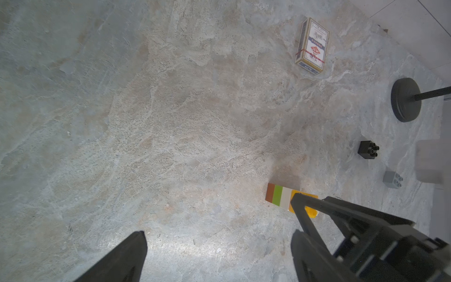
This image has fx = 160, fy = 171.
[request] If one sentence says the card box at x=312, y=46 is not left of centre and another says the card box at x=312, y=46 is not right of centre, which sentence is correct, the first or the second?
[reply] the first
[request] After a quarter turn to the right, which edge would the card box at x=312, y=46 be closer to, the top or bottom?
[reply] bottom
